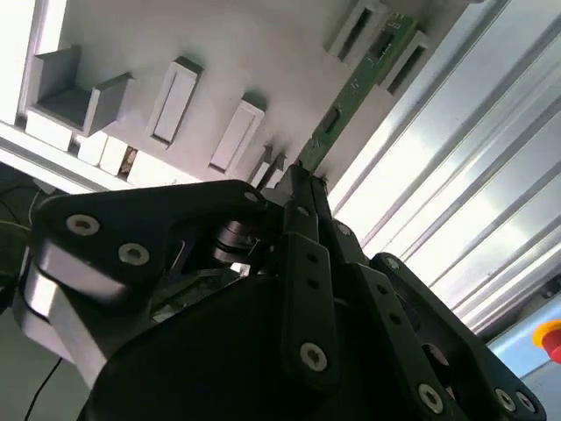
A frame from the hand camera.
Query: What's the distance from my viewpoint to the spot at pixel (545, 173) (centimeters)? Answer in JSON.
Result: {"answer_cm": 25.6}
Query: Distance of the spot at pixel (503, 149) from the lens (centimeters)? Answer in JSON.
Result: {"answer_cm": 24.8}
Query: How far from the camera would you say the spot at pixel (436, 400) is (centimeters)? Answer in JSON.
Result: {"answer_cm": 6.6}
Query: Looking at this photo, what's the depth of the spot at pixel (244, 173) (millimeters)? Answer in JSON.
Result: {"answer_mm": 256}
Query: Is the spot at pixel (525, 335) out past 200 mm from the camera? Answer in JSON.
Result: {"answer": true}
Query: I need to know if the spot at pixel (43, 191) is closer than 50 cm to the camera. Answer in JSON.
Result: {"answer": false}
